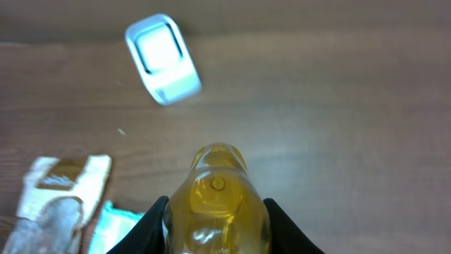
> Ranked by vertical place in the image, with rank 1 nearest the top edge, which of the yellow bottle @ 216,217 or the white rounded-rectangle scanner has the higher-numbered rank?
The yellow bottle.
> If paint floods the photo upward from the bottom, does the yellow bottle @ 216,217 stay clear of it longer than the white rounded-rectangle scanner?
No.
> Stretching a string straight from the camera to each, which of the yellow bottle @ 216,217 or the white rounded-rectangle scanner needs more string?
The white rounded-rectangle scanner.
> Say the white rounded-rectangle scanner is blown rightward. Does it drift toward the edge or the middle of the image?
The middle.
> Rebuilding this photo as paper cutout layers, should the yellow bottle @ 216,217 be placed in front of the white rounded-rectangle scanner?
Yes.
